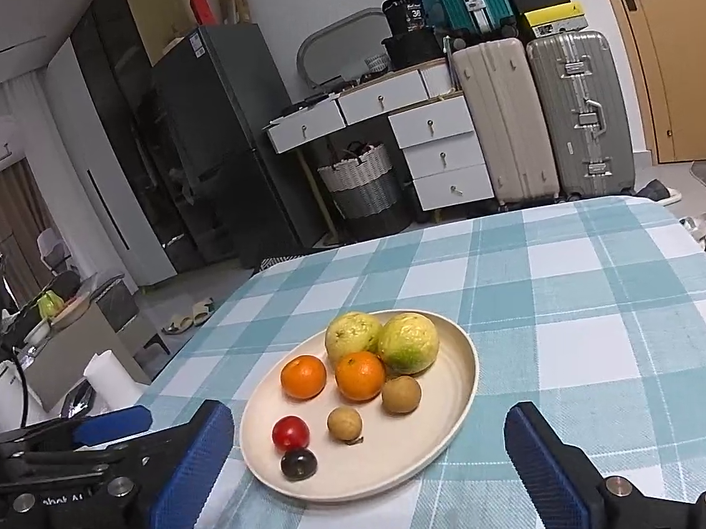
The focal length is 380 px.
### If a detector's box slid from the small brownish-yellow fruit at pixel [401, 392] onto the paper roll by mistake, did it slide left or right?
left

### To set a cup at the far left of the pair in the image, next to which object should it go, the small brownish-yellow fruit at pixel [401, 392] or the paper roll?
the paper roll

